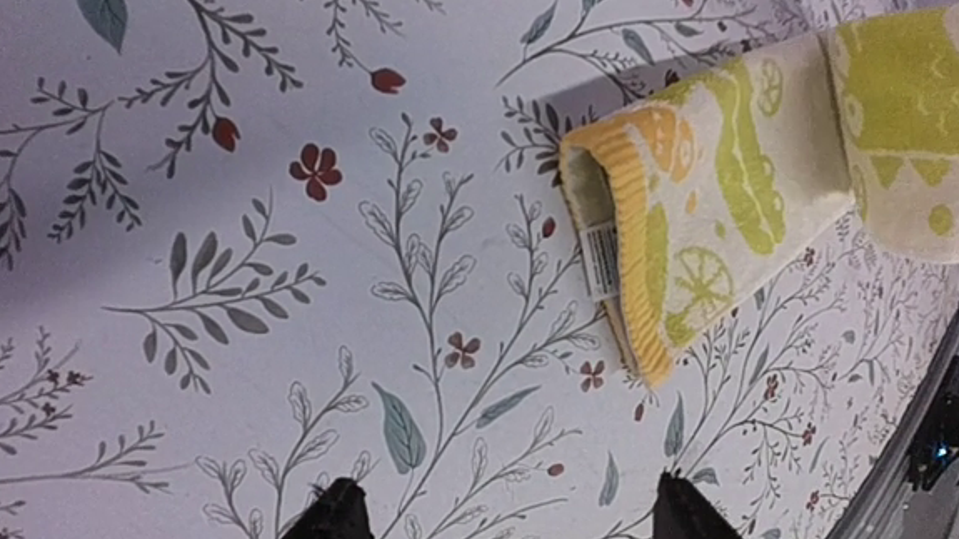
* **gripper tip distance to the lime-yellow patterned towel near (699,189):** 18 cm.
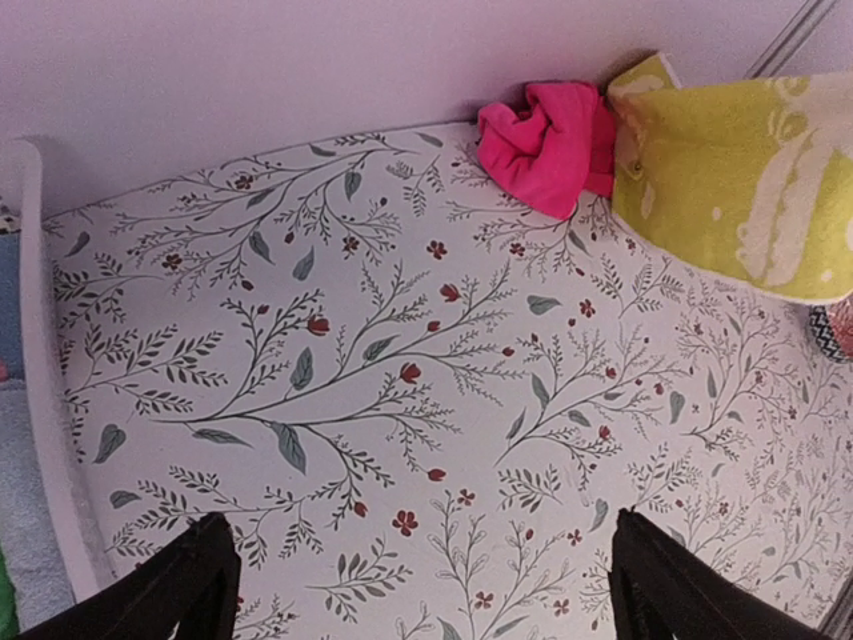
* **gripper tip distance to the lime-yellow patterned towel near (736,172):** 34 cm.
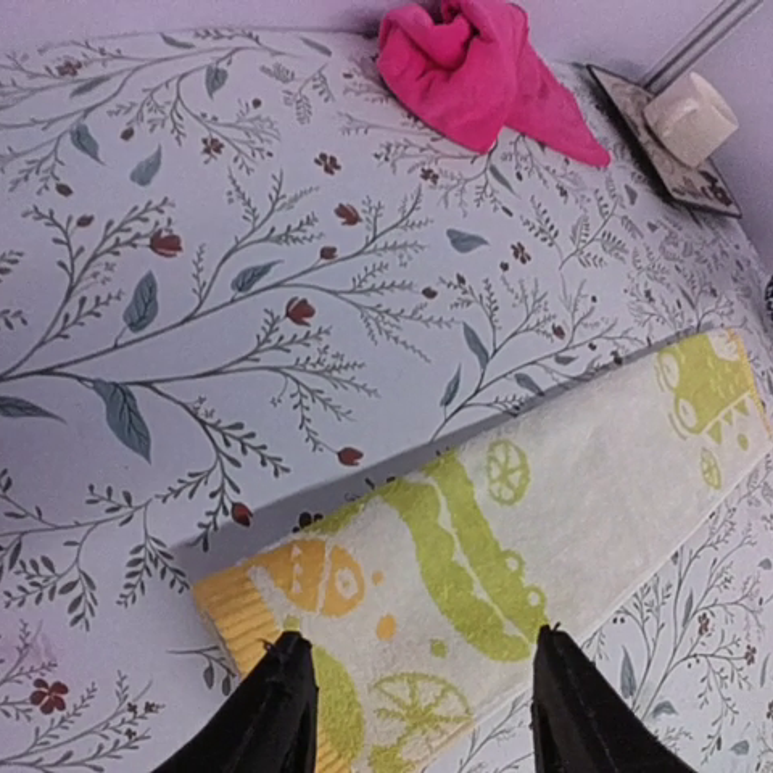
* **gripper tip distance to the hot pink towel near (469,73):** 36 cm.
